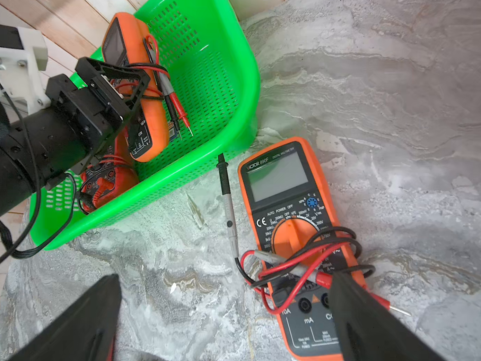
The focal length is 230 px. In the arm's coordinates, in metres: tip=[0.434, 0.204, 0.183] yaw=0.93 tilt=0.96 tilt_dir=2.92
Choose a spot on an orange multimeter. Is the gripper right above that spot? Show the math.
Orange multimeter: at (138, 45)
Going straight down, the gripper lands at: (298, 274)
Error right in the picture ≈ -0.154 m
Error up in the picture ≈ 0.240 m
Picture right, in the arm's axes = (cos(yaw), sin(yaw)) = (cos(0.93), sin(0.93)) = (0.598, 0.802)
Picture up, in the arm's axes = (-sin(yaw), cos(yaw)) = (-0.802, 0.598)
Move = error right × picture right + error up × picture up = -0.154 × (0.598, 0.802) + 0.240 × (-0.802, 0.598) = (-0.285, 0.020) m
Target = tip + move = (0.434, 0.204) + (-0.285, 0.020) = (0.149, 0.224) m
Length of the move = √((-0.285)² + 0.020²) = 0.286 m
Lined up (within 0.02 m)? 0.286 ≥ 0.02, so no
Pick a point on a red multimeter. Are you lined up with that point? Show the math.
Red multimeter: at (109, 182)
Going straight down, the gripper lands at: (298, 274)
Error right in the picture ≈ -0.237 m
Error up in the picture ≈ 0.098 m
Picture right, in the arm's axes = (cos(yaw), sin(yaw)) = (cos(0.93), sin(0.93)) = (0.598, 0.802)
Picture up, in the arm's axes = (-sin(yaw), cos(yaw)) = (-0.802, 0.598)
Move = error right × picture right + error up × picture up = -0.237 × (0.598, 0.802) + 0.098 × (-0.802, 0.598) = (-0.220, -0.131) m
Target = tip + move = (0.434, 0.204) + (-0.220, -0.131) = (0.214, 0.073) m
Length of the move = √((-0.220)² + (-0.131)²) = 0.256 m
Lined up (within 0.02 m)? 0.256 ≥ 0.02, so no
